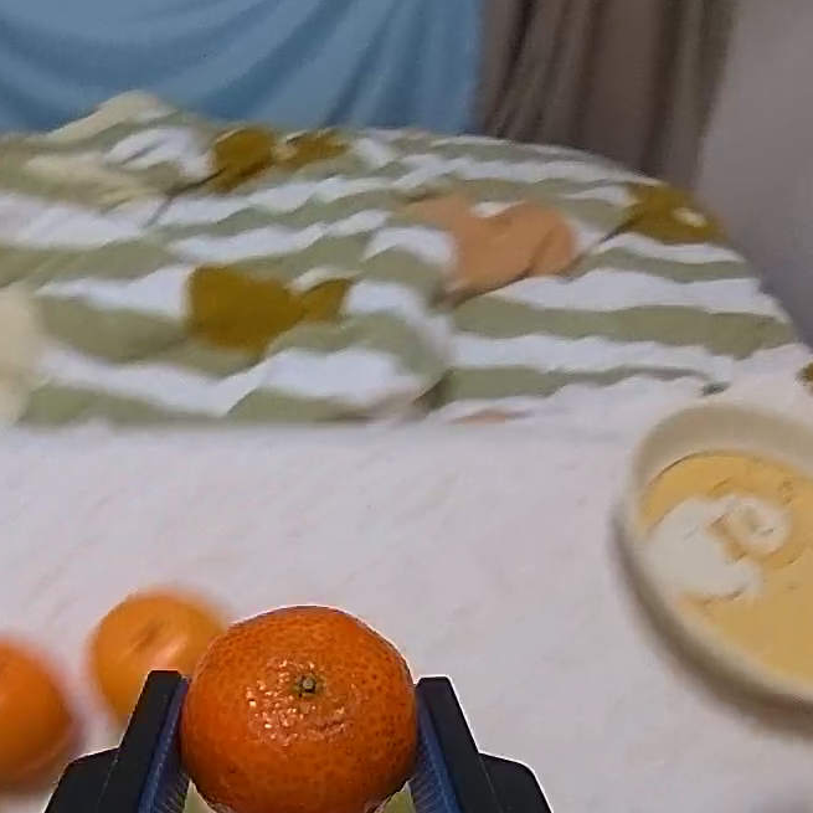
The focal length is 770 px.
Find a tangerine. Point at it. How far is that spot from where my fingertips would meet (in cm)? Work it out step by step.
Where the fingertips would meet: at (301, 700), depth ~ 13.1 cm
Tangerine: at (303, 706), depth ~ 9.8 cm
Ahead = object depth - fingertip depth = 9.8 - 13.1 = -3.3 cm
Right of the fingertips ~ 0.0 cm
Down from the fingertips ~ -0.8 cm
Distance = sqrt(ahead**2 + right**2 + down**2) = sqrt((-3.3)**2 + 0.0**2 + (-0.8)**2) = 3.4 cm
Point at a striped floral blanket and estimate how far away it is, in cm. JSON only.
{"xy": [137, 265], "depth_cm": 81.7}
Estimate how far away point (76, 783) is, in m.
0.090
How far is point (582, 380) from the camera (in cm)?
73.5
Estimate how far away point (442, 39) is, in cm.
133.7
